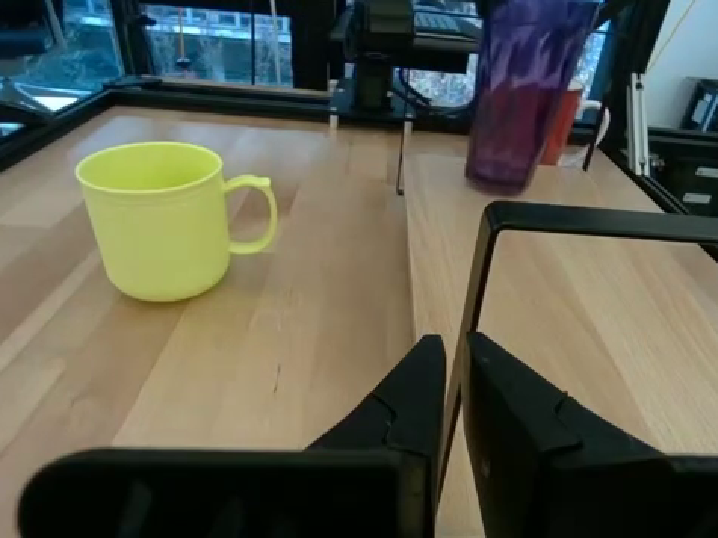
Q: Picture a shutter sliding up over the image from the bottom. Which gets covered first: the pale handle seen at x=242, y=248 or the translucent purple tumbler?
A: the pale handle
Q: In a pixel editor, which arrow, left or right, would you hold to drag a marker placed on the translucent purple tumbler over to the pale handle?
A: left
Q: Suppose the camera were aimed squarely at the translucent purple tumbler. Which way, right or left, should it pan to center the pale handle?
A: left
